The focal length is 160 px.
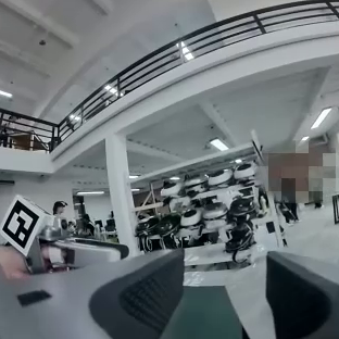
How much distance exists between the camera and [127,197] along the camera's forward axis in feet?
8.520

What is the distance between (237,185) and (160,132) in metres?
2.294

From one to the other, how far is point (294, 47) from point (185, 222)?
2.571 m

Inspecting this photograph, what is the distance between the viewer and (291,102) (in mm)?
2563

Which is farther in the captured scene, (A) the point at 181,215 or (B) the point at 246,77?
(A) the point at 181,215

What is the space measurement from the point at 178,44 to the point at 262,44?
147.8 centimetres

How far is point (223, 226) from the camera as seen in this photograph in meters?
1.690

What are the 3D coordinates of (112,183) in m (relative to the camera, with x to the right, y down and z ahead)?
(-0.892, 0.206, 2.638)

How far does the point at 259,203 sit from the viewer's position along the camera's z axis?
1749 millimetres

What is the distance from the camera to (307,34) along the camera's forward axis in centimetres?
113.4

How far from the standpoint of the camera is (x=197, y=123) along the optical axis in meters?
3.275

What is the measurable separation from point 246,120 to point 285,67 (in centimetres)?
193.8

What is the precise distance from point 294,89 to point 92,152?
4023mm

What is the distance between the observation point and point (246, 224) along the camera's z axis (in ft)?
4.992

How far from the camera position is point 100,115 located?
2.853 meters

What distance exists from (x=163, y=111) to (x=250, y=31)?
5.900 feet

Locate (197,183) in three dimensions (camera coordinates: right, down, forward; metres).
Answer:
(0.348, 0.169, 2.008)

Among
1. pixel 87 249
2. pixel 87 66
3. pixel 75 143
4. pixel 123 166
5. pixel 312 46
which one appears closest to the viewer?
pixel 87 249

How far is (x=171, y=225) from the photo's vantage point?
2115mm

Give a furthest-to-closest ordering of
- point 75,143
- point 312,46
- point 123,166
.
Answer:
point 75,143 → point 123,166 → point 312,46

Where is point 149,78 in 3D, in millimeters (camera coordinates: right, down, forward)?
(-424, -1588, 2798)

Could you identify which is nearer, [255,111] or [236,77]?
[236,77]

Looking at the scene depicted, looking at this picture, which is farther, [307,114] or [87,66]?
[87,66]
